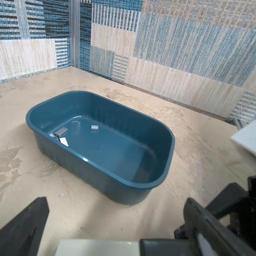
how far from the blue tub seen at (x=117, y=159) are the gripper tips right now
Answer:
approx. 186 millimeters
